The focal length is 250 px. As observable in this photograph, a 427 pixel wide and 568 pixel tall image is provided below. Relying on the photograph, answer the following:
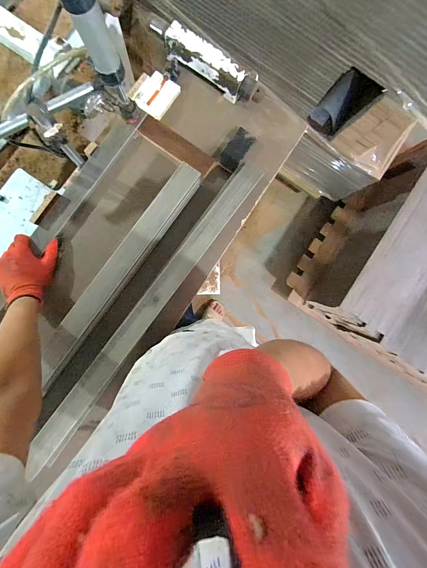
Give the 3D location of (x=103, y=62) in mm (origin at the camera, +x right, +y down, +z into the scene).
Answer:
(-186, -376, 389)

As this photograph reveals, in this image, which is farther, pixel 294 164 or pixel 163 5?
pixel 294 164

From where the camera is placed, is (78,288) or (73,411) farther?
(78,288)

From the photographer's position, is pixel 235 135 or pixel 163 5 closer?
pixel 235 135

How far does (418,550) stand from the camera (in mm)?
188

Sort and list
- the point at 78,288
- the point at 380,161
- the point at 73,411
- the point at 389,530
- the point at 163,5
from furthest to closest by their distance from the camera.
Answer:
1. the point at 380,161
2. the point at 163,5
3. the point at 78,288
4. the point at 73,411
5. the point at 389,530

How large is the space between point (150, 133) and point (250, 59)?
2.308 feet

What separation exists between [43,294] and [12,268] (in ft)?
0.255

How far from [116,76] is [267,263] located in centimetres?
119.4

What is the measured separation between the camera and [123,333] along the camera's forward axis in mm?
519

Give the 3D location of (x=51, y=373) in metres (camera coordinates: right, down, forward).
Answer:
(-0.313, 0.169, 0.491)

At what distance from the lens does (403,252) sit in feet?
3.782

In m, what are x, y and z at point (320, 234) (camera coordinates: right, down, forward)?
(0.585, -0.285, 1.403)

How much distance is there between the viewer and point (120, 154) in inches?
22.05

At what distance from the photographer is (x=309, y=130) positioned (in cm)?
110.9

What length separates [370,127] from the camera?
87.4 centimetres

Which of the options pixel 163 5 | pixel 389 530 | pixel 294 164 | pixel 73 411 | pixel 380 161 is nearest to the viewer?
pixel 389 530

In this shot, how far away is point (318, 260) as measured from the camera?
1.370 m

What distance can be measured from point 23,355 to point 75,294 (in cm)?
21.5

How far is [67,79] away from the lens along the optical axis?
51.5 centimetres

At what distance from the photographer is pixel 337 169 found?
49.63 inches

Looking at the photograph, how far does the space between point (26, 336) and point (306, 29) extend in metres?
1.195

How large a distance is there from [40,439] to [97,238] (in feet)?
1.348
